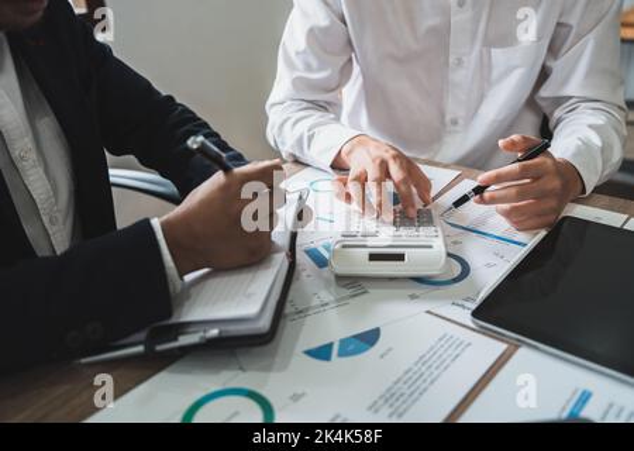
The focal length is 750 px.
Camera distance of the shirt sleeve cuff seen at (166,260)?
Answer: about 59.9 centimetres
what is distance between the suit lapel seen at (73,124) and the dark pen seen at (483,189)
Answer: about 43.3 centimetres
